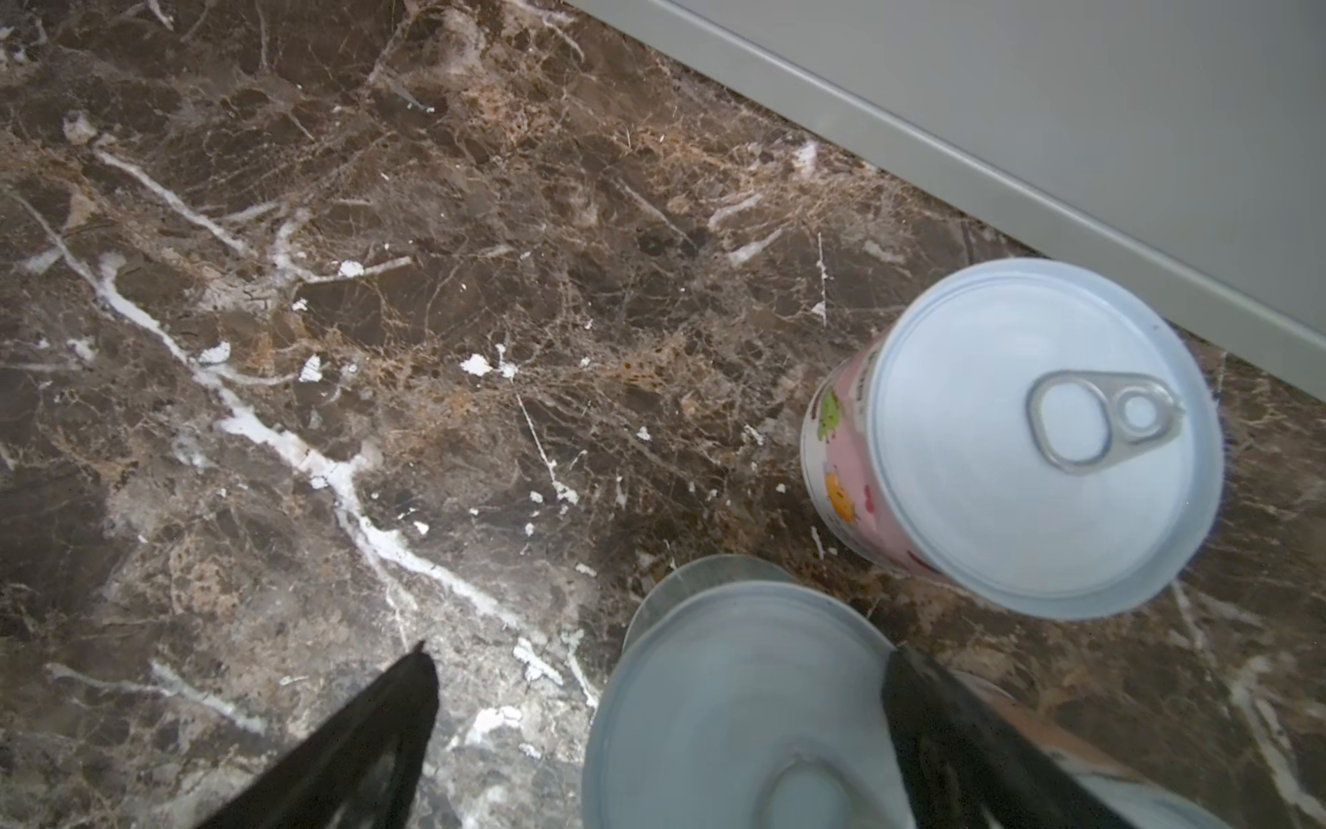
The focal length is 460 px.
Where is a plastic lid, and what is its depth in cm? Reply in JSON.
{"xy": [1043, 439], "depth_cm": 10.3}
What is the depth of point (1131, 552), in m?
0.099
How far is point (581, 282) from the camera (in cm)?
17.7
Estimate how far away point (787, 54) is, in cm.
16.1
